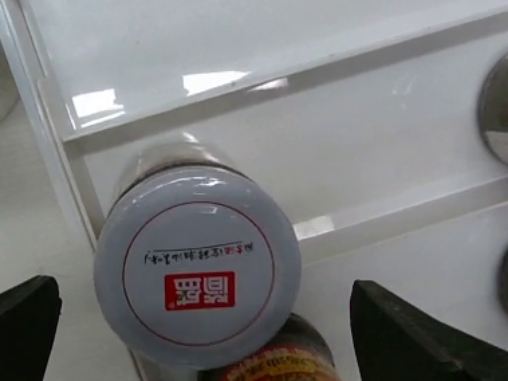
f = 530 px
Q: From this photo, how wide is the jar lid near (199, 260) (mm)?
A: To fit around the jar lid near (199, 260), the fingers should spread 59 mm.
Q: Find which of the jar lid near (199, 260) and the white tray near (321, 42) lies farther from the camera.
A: Ranking the jar lid near (199, 260) and the white tray near (321, 42) by depth, the farther comes out as the white tray.
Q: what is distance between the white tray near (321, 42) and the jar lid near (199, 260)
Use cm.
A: The distance from the white tray near (321, 42) to the jar lid near (199, 260) is 13.6 cm.
